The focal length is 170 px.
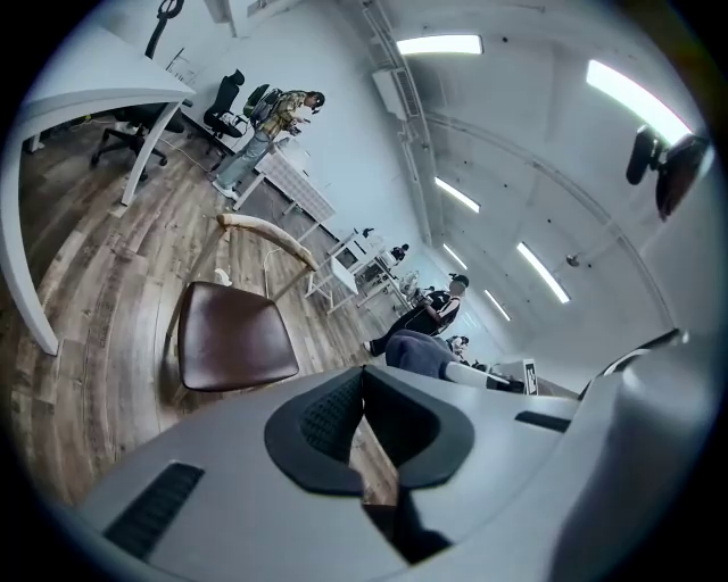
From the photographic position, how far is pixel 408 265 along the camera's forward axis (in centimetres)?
550.5

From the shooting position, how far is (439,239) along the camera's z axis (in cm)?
541.5

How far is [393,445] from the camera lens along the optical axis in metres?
0.08

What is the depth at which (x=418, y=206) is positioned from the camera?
4.78 metres

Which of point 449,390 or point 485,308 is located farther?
point 485,308

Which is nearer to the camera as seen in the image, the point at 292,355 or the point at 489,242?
the point at 292,355

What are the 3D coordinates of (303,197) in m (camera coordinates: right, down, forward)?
(-0.641, -0.982, 1.719)

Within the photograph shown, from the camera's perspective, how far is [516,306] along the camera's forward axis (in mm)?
4405

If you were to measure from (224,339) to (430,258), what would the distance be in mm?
5783

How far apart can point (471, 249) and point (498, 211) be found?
2.24 meters

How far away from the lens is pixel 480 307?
186.76 inches

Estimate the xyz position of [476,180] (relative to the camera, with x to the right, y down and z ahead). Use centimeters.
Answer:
(246.4, -228.5, 294.6)

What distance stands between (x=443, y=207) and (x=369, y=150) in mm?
2984

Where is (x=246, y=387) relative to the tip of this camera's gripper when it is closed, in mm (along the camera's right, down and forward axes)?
(-326, 226, 272)

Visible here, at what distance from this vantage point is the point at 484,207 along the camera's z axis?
3.33 metres

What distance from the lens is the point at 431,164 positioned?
10.087ft

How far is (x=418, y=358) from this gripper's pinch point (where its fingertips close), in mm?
88

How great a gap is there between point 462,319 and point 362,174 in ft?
16.04

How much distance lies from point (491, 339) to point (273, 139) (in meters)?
6.67

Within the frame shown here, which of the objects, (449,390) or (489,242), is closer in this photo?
(449,390)

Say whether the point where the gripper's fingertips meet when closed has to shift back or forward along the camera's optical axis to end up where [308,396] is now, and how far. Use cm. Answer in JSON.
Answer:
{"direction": "back", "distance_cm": 3.8}

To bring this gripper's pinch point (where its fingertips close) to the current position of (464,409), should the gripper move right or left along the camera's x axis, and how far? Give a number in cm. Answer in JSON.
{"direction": "right", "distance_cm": 3.4}

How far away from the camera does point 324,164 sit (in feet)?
9.73

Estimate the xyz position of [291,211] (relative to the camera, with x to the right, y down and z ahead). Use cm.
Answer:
(-135.2, -144.6, 306.1)

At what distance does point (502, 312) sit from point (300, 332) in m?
6.10

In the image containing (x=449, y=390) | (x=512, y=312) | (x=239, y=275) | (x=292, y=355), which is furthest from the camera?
(x=512, y=312)

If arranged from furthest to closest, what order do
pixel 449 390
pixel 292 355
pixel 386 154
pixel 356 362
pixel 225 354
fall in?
pixel 386 154, pixel 356 362, pixel 292 355, pixel 225 354, pixel 449 390
